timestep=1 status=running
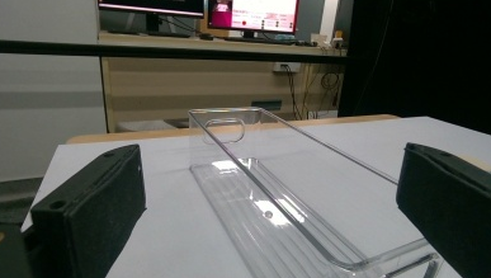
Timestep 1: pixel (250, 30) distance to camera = 189 cm
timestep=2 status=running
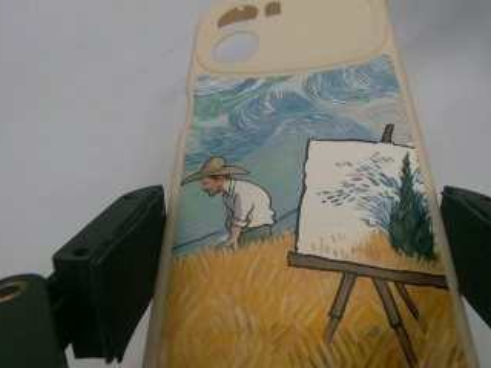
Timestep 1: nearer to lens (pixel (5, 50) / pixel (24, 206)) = pixel (5, 50)
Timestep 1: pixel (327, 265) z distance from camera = 12 cm
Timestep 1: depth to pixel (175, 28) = 200 cm
